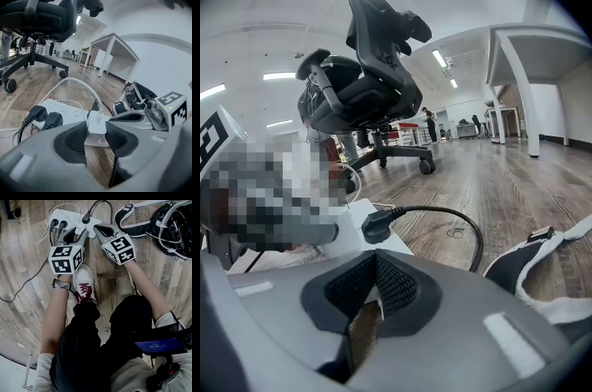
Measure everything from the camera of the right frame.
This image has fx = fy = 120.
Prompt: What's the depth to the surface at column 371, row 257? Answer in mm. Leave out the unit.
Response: 97

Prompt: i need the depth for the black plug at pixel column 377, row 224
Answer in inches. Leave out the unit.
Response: 5.2

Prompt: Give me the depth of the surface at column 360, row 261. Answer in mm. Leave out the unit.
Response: 83

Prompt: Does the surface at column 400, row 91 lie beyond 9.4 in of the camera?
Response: yes

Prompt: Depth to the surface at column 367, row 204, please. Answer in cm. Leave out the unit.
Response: 24.6

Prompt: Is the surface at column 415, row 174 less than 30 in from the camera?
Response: yes

